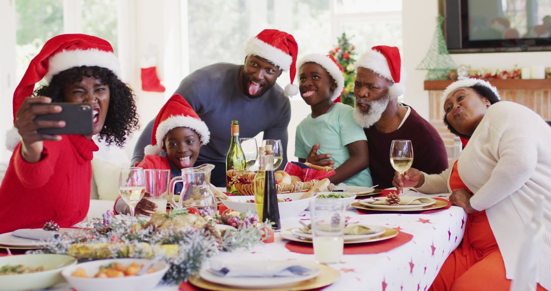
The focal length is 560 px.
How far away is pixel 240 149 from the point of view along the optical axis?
93.4 inches

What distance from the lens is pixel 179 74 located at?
23.2 ft

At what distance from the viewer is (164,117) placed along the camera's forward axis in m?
2.70

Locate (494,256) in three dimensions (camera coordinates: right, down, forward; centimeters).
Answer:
(73, 37, 187)

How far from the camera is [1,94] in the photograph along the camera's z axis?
526 cm

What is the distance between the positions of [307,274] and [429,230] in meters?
0.66

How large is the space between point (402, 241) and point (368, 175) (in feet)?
5.05

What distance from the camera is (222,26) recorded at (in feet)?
23.2

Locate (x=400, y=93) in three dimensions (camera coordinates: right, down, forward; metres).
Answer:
(0.64, -0.26, 2.87)

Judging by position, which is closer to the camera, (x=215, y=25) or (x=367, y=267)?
(x=367, y=267)

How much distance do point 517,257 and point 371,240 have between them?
0.79m

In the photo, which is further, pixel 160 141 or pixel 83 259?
pixel 160 141

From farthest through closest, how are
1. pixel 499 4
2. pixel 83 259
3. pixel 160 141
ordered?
pixel 499 4 > pixel 160 141 > pixel 83 259

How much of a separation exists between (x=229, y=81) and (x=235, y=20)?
163 inches

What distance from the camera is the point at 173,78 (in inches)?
276

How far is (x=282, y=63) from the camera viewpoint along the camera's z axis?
2957mm

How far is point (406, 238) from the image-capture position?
1.37 m

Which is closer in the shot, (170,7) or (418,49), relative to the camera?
(418,49)

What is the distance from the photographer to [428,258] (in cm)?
142

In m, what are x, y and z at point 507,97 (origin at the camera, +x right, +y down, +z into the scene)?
(2.26, -0.46, 5.44)

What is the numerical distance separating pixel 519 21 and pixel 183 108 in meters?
3.91

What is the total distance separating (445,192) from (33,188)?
159cm

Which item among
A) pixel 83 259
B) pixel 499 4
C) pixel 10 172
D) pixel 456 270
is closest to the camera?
pixel 83 259
